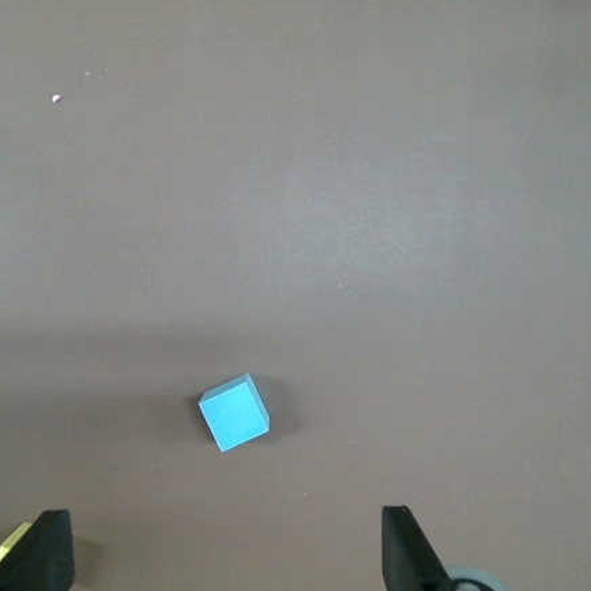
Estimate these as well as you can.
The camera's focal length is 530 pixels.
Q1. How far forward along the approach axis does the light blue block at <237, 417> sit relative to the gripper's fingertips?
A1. 16.2 in ahead.

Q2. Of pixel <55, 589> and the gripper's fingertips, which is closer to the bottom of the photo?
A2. Pixel <55, 589> is closer to the bottom edge than the gripper's fingertips.

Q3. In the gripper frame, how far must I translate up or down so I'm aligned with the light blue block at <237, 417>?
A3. Go 3.7 in down.

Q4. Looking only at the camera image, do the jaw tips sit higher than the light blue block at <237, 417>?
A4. No.

